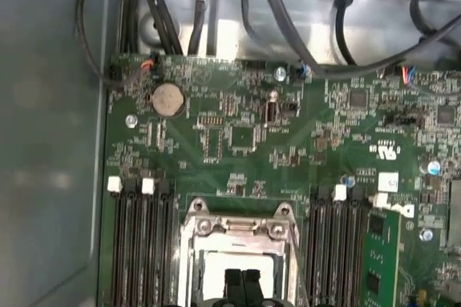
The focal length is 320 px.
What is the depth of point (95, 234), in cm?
20.1
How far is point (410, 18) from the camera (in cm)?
21.9
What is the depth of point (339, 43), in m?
0.210
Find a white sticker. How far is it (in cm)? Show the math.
Position in the image: (389, 179)
Edge pixels: (379, 181), (398, 182)
Size in the image = √((398 − 379)² + (182 − 181)²) = 19 px
Physical size ≈ 1.3 cm
Distance from the camera = focal length × physical size / size in the image = 320 × 1.3 / 19 = 21.9 cm
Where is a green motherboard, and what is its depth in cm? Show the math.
Position in the image: (244, 135)
Edge pixels: (104, 194), (449, 204)
Size in the image = √((449 − 104)² + (204 − 194)²) = 345 px
Physical size ≈ 22.4 cm
Distance from the camera = focal length × physical size / size in the image = 320 × 22.4 / 345 = 20.8 cm
